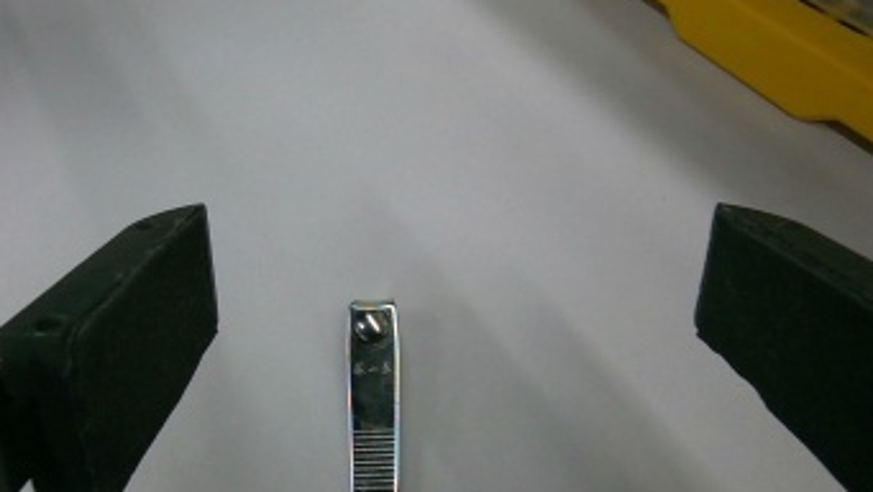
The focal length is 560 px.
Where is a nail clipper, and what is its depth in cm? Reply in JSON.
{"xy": [372, 401], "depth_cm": 12.2}
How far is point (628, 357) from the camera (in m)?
0.134
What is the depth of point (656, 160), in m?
0.166
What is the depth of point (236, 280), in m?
0.152
